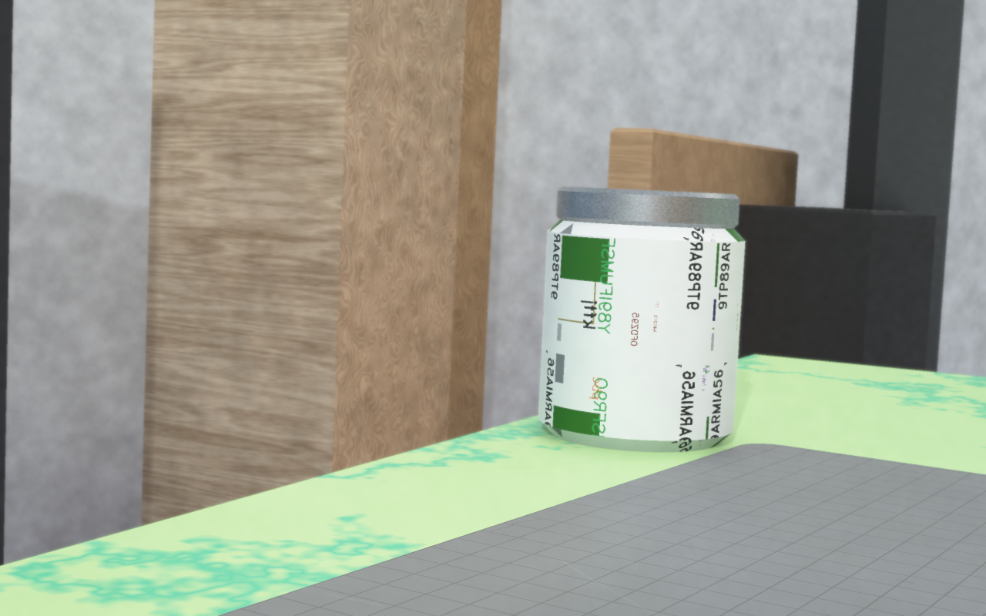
Q1. Give me the depth of point (477, 215).
(a) 1.69 m
(b) 3.01 m
A1. b

Q2. Report the point-to-point distance between the jar at (642, 319) and point (477, 215).
(a) 2.44 m
(b) 4.30 m
A2. a

Q3. depth of the jar at (642, 319)
(a) 0.88 m
(b) 0.58 m
A3. b

Q4. Depth estimate for point (883, 551), please.
(a) 0.24 m
(b) 0.44 m
(c) 0.13 m
(d) 0.82 m
A4. b

Q5. Length of the straight line joining point (924, 18) and point (743, 229)?
(a) 0.89 m
(b) 1.55 m
(c) 2.71 m
(d) 0.51 m
A5. d

Q6. depth from camera for point (474, 216)
(a) 1.77 m
(b) 1.05 m
(c) 3.00 m
A6. c

